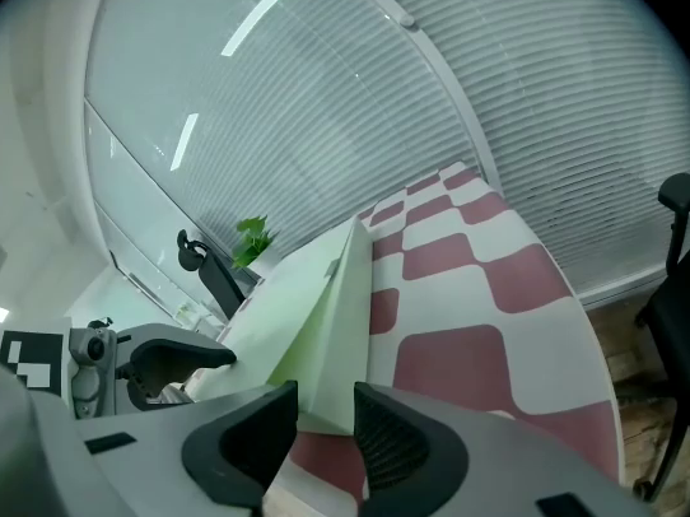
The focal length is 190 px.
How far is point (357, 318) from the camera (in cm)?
18.0
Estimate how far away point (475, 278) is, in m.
0.153
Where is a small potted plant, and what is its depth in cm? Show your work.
Location: (255, 255)
Edge pixels: (257, 217), (257, 274)
Size in pixels = 274 − 217 = 57 px
Real size ≈ 17.8 cm
Distance = focal length × real size / size in pixels = 190 × 17.8 / 57 = 59.3 cm
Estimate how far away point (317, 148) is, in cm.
47.7
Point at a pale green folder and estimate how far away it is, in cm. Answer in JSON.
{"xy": [302, 329], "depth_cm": 15.5}
